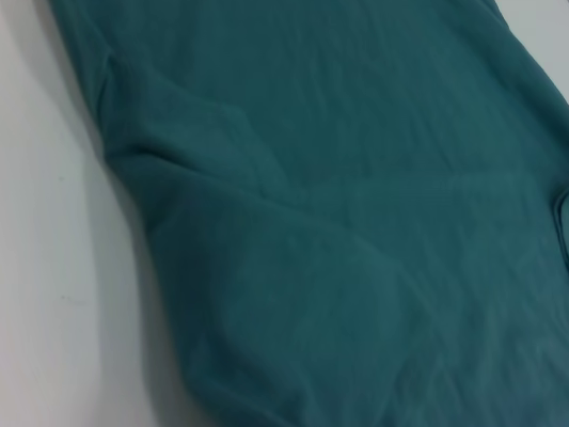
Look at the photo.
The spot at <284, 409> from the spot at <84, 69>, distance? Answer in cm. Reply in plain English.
Straight-line distance, the spot at <284, 409> to the spot at <84, 69>: 15.6 cm.
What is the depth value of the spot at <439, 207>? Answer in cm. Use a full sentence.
The spot at <439, 207> appears at a camera distance of 39.6 cm.
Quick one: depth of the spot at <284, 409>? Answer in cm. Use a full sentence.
The distance from the camera to the spot at <284, 409> comes out to 23.4 cm.
